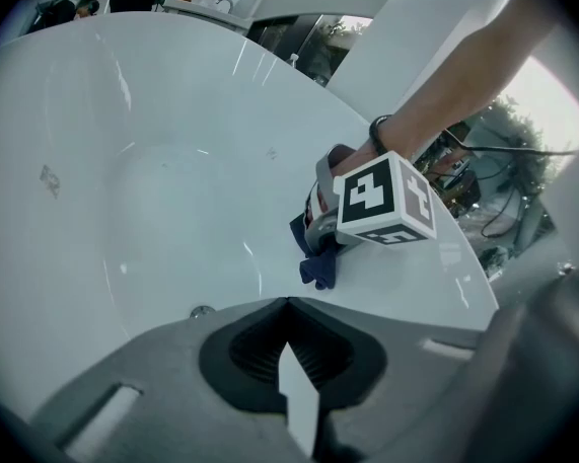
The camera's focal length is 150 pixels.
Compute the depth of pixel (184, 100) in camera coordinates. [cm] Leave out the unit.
42.2

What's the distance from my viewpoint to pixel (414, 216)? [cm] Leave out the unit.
10.2

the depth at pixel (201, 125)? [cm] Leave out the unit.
48.5

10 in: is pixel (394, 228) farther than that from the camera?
No.

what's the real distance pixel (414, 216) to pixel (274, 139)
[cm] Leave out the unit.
38.9

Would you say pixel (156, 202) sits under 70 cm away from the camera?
Yes.

